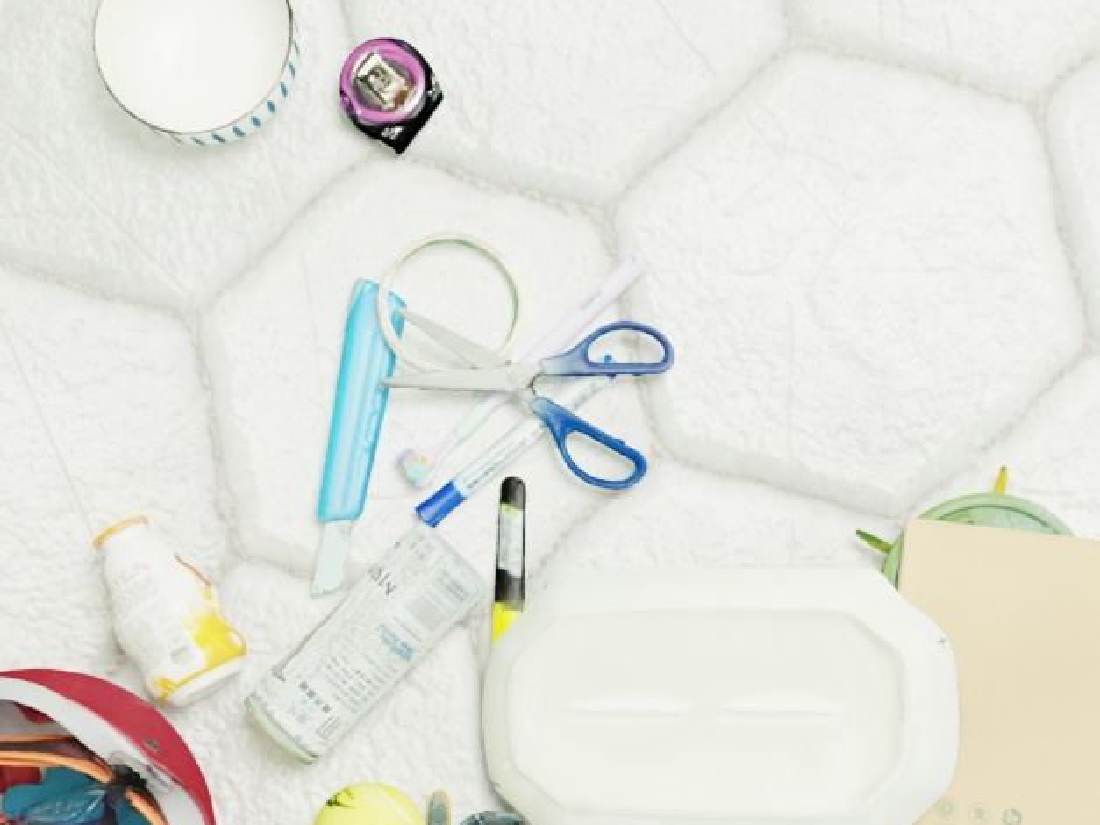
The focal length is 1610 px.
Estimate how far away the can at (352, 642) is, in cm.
92.2
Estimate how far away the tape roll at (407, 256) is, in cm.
93.7
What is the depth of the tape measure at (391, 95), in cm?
94.0
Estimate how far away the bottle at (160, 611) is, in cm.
92.9
